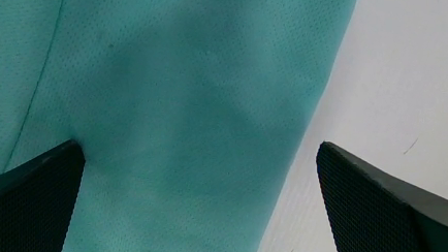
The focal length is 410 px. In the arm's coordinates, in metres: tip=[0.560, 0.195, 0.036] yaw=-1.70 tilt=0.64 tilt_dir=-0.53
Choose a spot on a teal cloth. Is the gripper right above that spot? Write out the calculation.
Teal cloth: at (146, 5)
Going straight down, the gripper lands at: (191, 138)
Gap right in the picture ≈ -0.017 m
Gap up in the picture ≈ 0.050 m
Picture right, in the arm's axes = (cos(yaw), sin(yaw)) = (cos(-1.70), sin(-1.70)) = (-0.129, -0.992)
Picture up, in the arm's axes = (-sin(yaw), cos(yaw)) = (0.992, -0.129)
Move = gap right × picture right + gap up × picture up = -0.017 × (-0.129, -0.992) + 0.050 × (0.992, -0.129) = (0.052, 0.010) m
New position = tip + move = (0.560, 0.195) + (0.052, 0.010) = (0.612, 0.205) m
Distance to move = √(0.052² + 0.010²) = 0.053 m
Lined up (within 0.02 m)? 0.053 ≥ 0.02, so no
